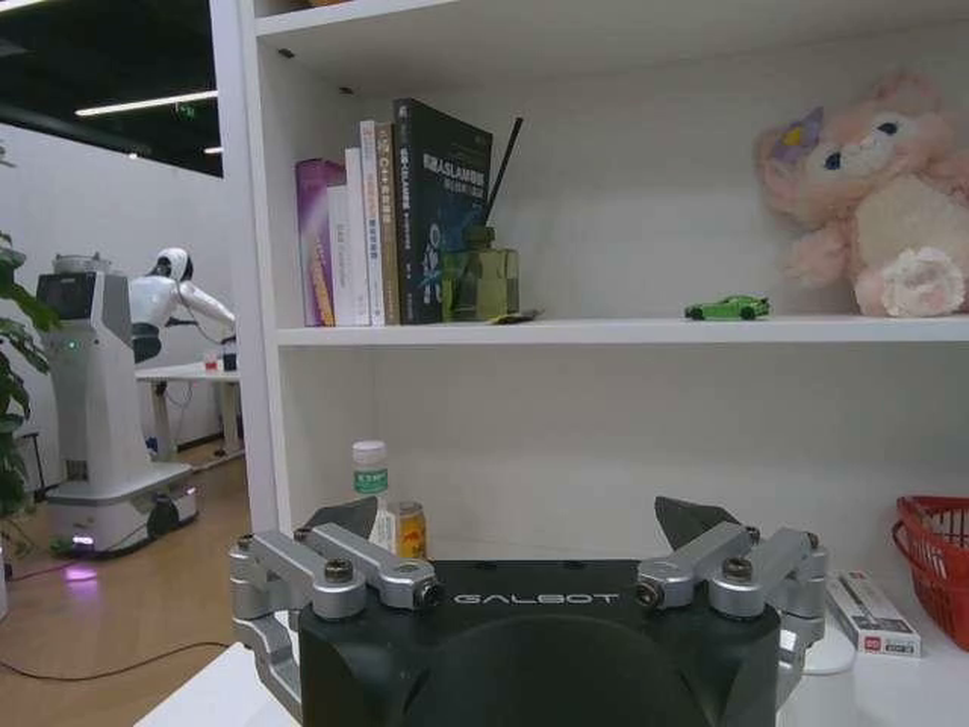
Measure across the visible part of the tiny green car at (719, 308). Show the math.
Real span ≈ 8.0 cm
Endpoints: (686, 308), (769, 308)
Apparent span = 769 − 686 = 83 px
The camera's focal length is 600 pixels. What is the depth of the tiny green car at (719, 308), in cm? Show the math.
Distance = focal length × real span ÷ apparent span = 600 × 8.0 ÷ 83 = 57.8 cm
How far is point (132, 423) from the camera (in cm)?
275.9
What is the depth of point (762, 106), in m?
0.734
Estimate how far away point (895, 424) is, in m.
0.736
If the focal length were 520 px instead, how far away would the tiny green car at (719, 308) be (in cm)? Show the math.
Distance = focal length × real span ÷ apparent span = 520 × 8.0 ÷ 83 = 50.1 cm
